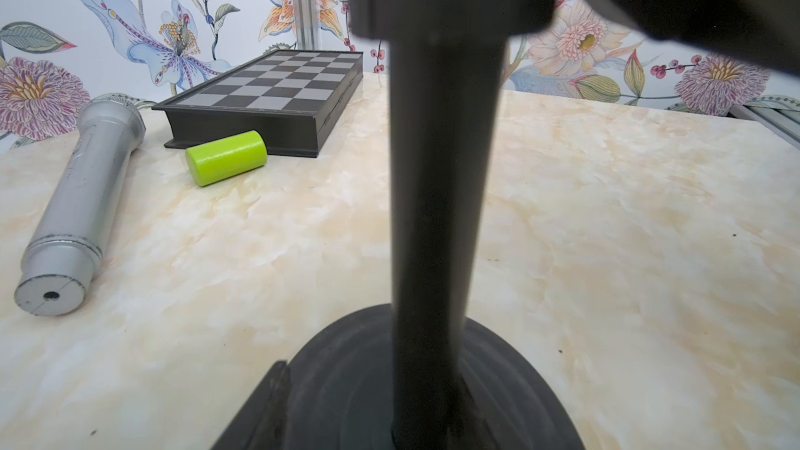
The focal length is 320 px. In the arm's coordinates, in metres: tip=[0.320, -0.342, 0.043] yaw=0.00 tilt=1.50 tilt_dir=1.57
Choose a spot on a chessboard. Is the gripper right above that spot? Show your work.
Chessboard: pixel (282, 96)
Where the gripper would land: (370, 445)
Gap right in the image ≈ -0.093 m
Gap up in the image ≈ 0.283 m
Image right, in the arm's axes = (cos(yaw), sin(yaw)) = (cos(0.00), sin(0.00)) = (1.000, 0.000)
Image up, in the arm's axes = (-sin(yaw), cos(yaw)) = (0.000, 1.000)
Move = gap right · image right + gap up · image up = -0.093 · (1.000, 0.000) + 0.283 · (0.000, 1.000) = (-0.093, 0.283) m
Goal = tip + move = (0.320, -0.342) + (-0.093, 0.283) = (0.227, -0.059) m
Distance to move = √((-0.093)² + 0.283²) = 0.298 m
Lined up (within 0.02 m)? 0.298 ≥ 0.02, so no
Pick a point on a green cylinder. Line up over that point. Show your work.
Green cylinder: pixel (235, 154)
Where the gripper would land: (370, 445)
Gap right in the image ≈ -0.111 m
Gap up in the image ≈ 0.184 m
Image right, in the arm's axes = (cos(yaw), sin(yaw)) = (cos(0.00), sin(0.00)) = (1.000, 0.000)
Image up, in the arm's axes = (-sin(yaw), cos(yaw)) = (0.000, 1.000)
Move = gap right · image right + gap up · image up = -0.111 · (1.000, 0.000) + 0.184 · (0.000, 1.000) = (-0.111, 0.184) m
Goal = tip + move = (0.320, -0.342) + (-0.111, 0.184) = (0.209, -0.158) m
Distance to move = √((-0.111)² + 0.184²) = 0.215 m
Lined up before moving (within 0.02 m)? 0.215 ≥ 0.02, so no
